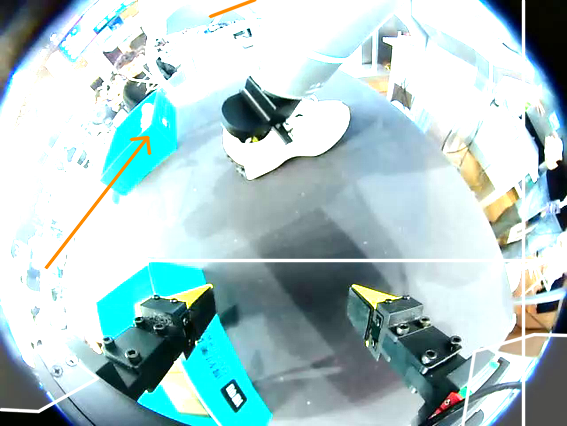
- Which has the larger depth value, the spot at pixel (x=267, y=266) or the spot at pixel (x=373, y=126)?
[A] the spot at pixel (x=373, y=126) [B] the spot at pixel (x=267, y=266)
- [A] the spot at pixel (x=373, y=126)
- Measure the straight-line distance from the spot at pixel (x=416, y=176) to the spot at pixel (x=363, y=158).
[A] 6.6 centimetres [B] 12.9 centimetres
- [B] 12.9 centimetres
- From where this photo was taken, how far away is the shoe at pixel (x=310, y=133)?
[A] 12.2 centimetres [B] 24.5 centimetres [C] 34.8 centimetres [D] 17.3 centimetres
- [C] 34.8 centimetres
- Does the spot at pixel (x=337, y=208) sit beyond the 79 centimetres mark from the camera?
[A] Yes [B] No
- [B] No
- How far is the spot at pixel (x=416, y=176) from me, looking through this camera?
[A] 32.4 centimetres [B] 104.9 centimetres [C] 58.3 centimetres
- [A] 32.4 centimetres
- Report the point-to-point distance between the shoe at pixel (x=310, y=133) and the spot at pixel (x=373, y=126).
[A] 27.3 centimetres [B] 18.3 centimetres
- [B] 18.3 centimetres
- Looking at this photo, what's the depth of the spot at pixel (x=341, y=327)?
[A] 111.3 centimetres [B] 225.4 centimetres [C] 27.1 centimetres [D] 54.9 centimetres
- [C] 27.1 centimetres
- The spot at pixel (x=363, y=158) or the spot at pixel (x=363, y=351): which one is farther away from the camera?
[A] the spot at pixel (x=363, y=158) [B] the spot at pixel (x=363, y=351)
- [A] the spot at pixel (x=363, y=158)
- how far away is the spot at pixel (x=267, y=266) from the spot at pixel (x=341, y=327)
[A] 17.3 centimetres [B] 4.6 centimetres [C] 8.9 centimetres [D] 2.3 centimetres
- [A] 17.3 centimetres
